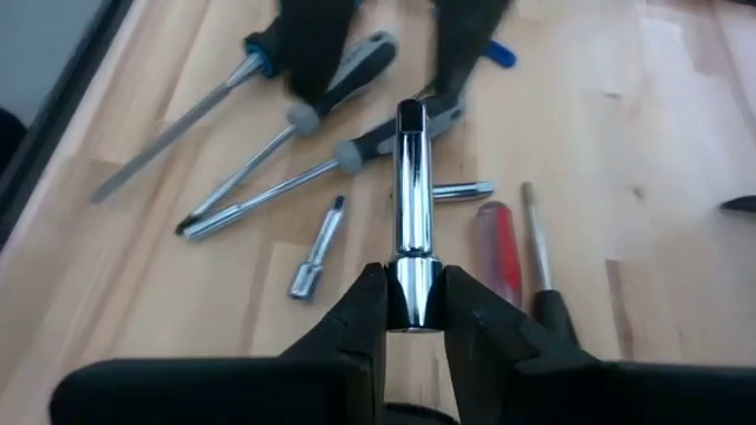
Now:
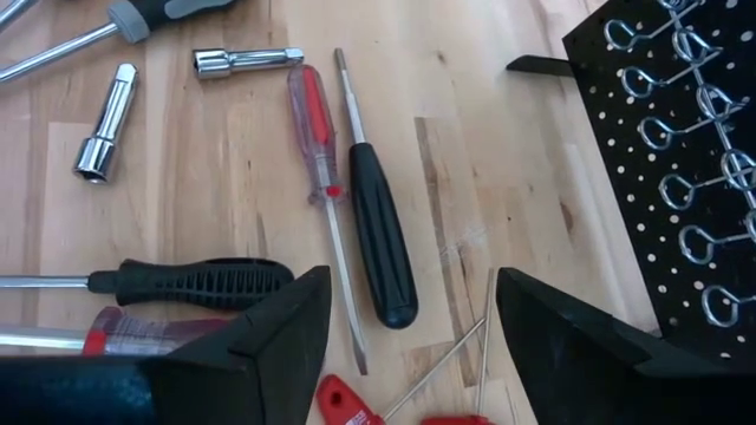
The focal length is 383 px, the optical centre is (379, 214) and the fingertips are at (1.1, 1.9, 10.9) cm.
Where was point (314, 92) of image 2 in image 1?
[503, 230]
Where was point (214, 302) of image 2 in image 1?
out of view
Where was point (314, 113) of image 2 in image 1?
[505, 255]
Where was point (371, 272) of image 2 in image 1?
out of view
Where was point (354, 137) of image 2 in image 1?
[542, 283]
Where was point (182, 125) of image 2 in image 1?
[376, 253]
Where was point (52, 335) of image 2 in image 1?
out of view
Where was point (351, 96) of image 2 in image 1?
[540, 235]
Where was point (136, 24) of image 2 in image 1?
[353, 159]
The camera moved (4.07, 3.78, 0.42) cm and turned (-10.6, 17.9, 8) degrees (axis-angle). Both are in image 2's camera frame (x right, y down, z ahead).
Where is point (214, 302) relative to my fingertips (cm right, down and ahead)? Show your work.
Same point in image 1: out of view, so can't triangulate
Estimated depth ≈ 18.7 cm
Right of the camera = (x - centre x) × depth / focal length = (214 - 379) × 18.7 / 383 = -8.1 cm
Down from the camera = (y - centre y) × depth / focal length = (302 - 214) × 18.7 / 383 = 4.3 cm
From the fingertips = (right, down, depth) - fingertips = (-8.1, 4.3, 18.7) - (1.1, 1.9, 10.9) = (-9.2, 2.4, 7.8) cm
Would the fingertips close on that exact spot? no
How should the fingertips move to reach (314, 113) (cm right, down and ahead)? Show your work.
Same point in image 1: (505, 255)
Lens distortion: small
Without the rotation = (505, 255) rotated by (10.6, -17.9, -8) degrees = (381, 174)
Parallax in x = 381 - 314 = 67 px
Pixels from centre = 381 - 379 = 2 px
Depth = (focal length × move right - pixels from centre × move ahead) / parallax = (383 × 4.07 - 2 × 0.42) / 67 = (1558.81 - 0.84) / 67 = 1557.97 / 67 = 23.3 cm
Right of the camera = (x - centre x) × depth / focal length = (314 - 379) × 23.3 / 383 = -4.0 cm
Down from the camera = (y - centre y) × depth / focal length = (113 - 214) × 23.3 / 383 = -6.1 cm
From the fingertips = (right, down, depth) - fingertips = (-4.0, -6.1, 23.3) - (1.1, 1.9, 10.9) = (-5.1, -8.0, 12.4) cm
Would the fingertips close on that exact spot? no
